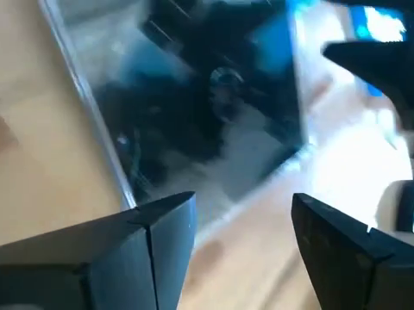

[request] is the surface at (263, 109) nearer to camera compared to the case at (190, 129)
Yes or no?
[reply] No.
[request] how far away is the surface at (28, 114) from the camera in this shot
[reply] 9.9 cm.
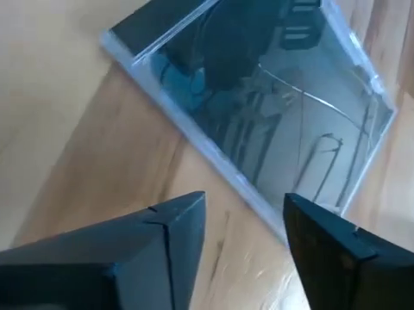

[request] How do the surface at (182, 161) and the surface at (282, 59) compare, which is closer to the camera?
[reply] The surface at (182, 161).
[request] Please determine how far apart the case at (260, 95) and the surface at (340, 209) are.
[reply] 8.6 cm.
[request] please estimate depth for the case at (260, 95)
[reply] 14.3 cm.
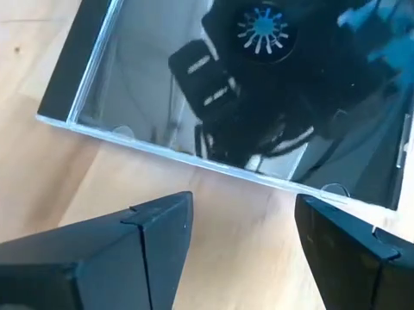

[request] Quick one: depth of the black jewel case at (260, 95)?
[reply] 12.8 cm.
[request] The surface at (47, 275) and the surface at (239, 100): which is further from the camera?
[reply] The surface at (239, 100).
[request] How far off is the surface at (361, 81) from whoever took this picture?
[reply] 13.0 cm.
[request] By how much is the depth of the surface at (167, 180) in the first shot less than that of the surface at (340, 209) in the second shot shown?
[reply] 2.8 cm.
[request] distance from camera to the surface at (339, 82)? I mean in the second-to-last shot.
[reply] 17.4 cm.
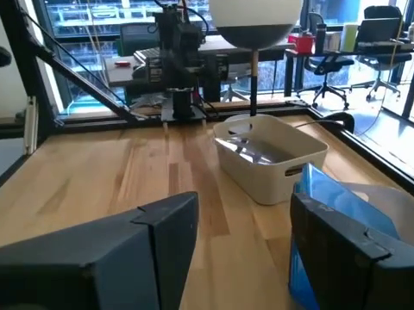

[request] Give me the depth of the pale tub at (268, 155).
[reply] 56.7 cm.
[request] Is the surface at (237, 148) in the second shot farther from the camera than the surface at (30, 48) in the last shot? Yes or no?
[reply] No.
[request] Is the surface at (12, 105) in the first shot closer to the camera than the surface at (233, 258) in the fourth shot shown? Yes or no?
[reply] Yes.
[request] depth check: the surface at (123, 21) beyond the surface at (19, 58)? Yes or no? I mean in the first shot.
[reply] Yes.
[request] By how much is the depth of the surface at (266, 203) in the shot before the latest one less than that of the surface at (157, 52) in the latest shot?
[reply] 49.3 cm.
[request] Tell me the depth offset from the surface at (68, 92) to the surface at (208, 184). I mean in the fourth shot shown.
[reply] -236.2 cm.
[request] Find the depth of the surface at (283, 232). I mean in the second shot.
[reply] 14.3 cm.
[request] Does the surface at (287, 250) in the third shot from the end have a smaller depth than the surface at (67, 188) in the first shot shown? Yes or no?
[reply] No.
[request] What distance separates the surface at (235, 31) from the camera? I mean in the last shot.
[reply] 57.0 cm.
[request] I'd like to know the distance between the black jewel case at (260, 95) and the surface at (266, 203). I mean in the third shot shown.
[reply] 5.0 cm.
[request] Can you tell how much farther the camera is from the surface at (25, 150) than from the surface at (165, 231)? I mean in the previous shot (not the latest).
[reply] 4.4 cm.
